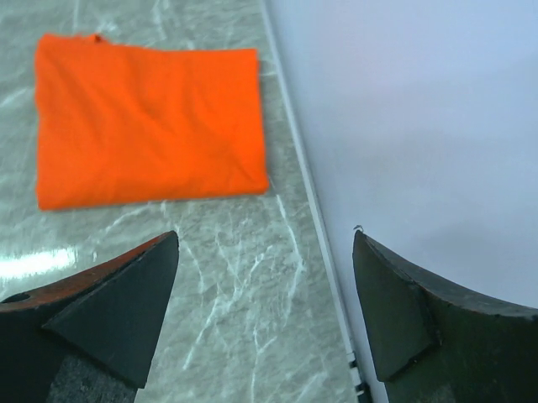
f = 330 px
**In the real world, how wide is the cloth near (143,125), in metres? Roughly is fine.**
0.24 m

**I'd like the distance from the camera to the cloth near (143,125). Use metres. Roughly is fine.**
0.37 m

